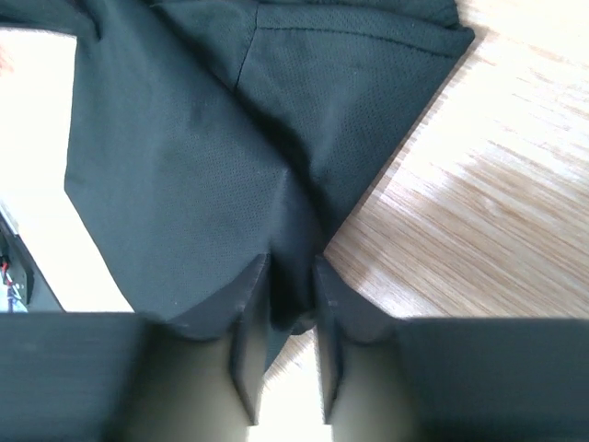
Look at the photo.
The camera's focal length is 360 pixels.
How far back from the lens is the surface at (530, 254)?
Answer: Somewhere near 0.119 metres.
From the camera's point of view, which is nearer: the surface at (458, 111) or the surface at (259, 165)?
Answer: The surface at (458, 111) is nearer.
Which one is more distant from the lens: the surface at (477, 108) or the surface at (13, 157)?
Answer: The surface at (13, 157) is the more distant one.
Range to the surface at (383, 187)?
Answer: It's roughly 0.148 metres from the lens.
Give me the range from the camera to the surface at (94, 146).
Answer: Looks like 0.248 metres.
